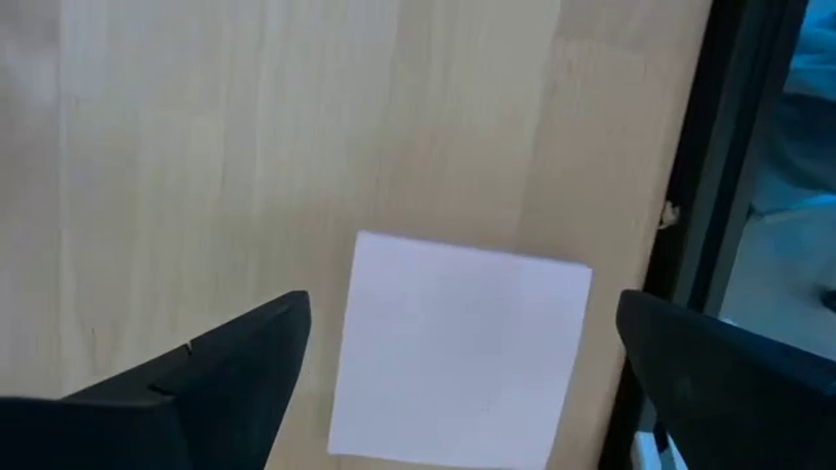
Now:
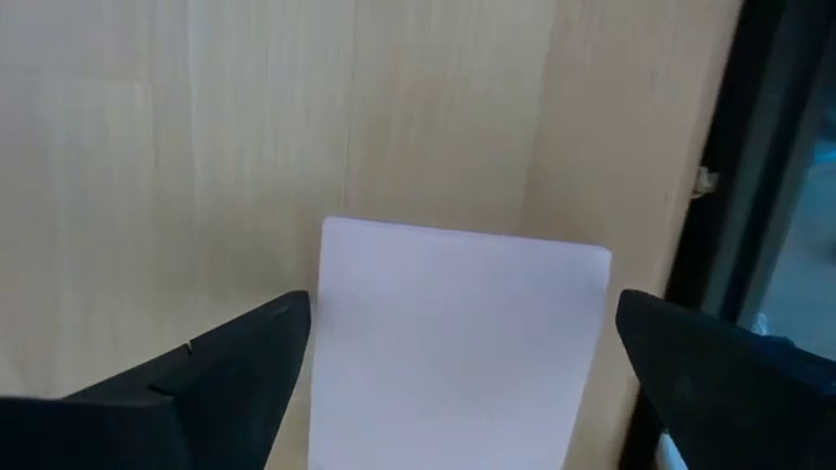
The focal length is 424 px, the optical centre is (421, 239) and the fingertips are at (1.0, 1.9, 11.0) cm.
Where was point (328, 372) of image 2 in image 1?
[351, 367]
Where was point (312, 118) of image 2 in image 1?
[351, 151]
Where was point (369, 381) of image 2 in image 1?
[386, 374]
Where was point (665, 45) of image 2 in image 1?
[634, 104]
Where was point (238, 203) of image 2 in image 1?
[286, 216]
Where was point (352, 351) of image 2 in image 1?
[374, 346]
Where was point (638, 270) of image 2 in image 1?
[614, 287]
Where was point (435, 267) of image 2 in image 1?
[447, 276]
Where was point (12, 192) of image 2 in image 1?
[102, 201]
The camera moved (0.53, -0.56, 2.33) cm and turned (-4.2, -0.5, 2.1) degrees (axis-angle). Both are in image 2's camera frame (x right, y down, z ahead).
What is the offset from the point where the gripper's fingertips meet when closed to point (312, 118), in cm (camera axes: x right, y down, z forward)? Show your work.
In image 1: (351, 151)
Lens distortion: small
With the camera's turn undone = (351, 151) rotated by (4.2, 0.5, -2.1) degrees = (350, 121)
Disparity in x = 350 − 312 = 38 px
Pixels from centre = 350 − 421 = -71 px
Depth = (focal length × move right − pixels from centre × move ahead) ÷ disparity = (424 × 0.53 − (-71) × 2.33) ÷ 38 = (224.72 − (-165.43)) ÷ 38 = 390.15 ÷ 38 = 10.3 cm
Right of the camera = (x − centre x) × depth ÷ focal length = (312 − 421) × 10.3 ÷ 424 = -2.6 cm
Down from the camera = (y − centre y) × depth ÷ focal length = (118 − 239) × 10.3 ÷ 424 = -2.9 cm
Offset = (right, down, depth) − fingertips = (-2.6, -2.9, 10.3) − (1.0, 1.9, 11.0) = (-3.6, -4.8, -0.7) cm
Between the fingers? no
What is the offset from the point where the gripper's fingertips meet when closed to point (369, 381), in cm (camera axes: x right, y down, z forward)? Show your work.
In image 1: (386, 374)
Lens distortion: small
With the camera's turn undone = (386, 374) rotated by (4.2, 0.5, -2.1) degrees = (395, 342)
Disparity in y = 342 − 381 = -39 px
Pixels from centre = 342 − 239 = 103 px
Depth = (focal length × move down − pixels from centre × move ahead) ÷ disparity = (424 × (-0.56) − 103 × 2.33) ÷ (-39) = (-237.44 − 239.99) ÷ (-39) = -477.43 ÷ (-39) = 12.2 cm
Right of the camera = (x − centre x) × depth ÷ focal length = (369 − 421) × 12.2 ÷ 424 = -1.5 cm
Down from the camera = (y − centre y) × depth ÷ focal length = (381 − 239) × 12.2 ÷ 424 = 4.1 cm
Offset = (right, down, depth) − fingertips = (-1.5, 4.1, 12.2) − (1.0, 1.9, 11.0) = (-2.5, 2.2, 1.2) cm
Between the fingers? no
